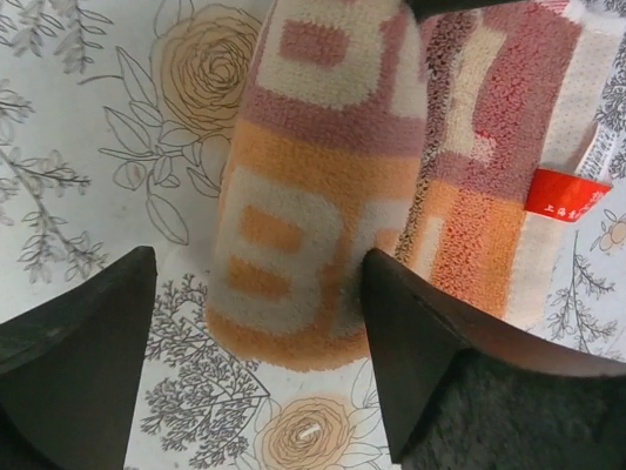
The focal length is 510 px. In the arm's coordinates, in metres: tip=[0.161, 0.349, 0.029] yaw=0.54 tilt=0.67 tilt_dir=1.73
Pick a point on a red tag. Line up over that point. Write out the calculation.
Red tag: pixel (564, 194)
Where the gripper would land: (256, 256)
Gap right in the picture ≈ 0.105 m
Gap up in the picture ≈ 0.013 m
Picture right, in the arm's axes = (cos(yaw), sin(yaw)) = (cos(0.54), sin(0.54)) = (0.858, 0.514)
Picture up, in the arm's axes = (-sin(yaw), cos(yaw)) = (-0.514, 0.858)
Move = gap right * picture right + gap up * picture up = 0.105 * (0.858, 0.514) + 0.013 * (-0.514, 0.858) = (0.083, 0.065) m
New position = tip + move = (0.161, 0.349) + (0.083, 0.065) = (0.244, 0.414) m
Length of the move = sqrt(0.083^2 + 0.065^2) = 0.105 m
Lined up to begin with (within 0.02 m)? 0.105 >= 0.02, so no
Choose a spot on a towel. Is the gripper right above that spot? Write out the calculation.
Towel: pixel (332, 192)
Where the gripper would land: (256, 256)
Gap right in the picture ≈ 0.014 m
Gap up in the picture ≈ 0.024 m
Picture right, in the arm's axes = (cos(yaw), sin(yaw)) = (cos(0.54), sin(0.54)) = (0.858, 0.514)
Picture up, in the arm's axes = (-sin(yaw), cos(yaw)) = (-0.514, 0.858)
Move = gap right * picture right + gap up * picture up = 0.014 * (0.858, 0.514) + 0.024 * (-0.514, 0.858) = (0.000, 0.028) m
New position = tip + move = (0.161, 0.349) + (0.000, 0.028) = (0.161, 0.377) m
Length of the move = sqrt(0.000^2 + 0.028^2) = 0.028 m
Lined up (within 0.02 m)? 0.028 >= 0.02, so no
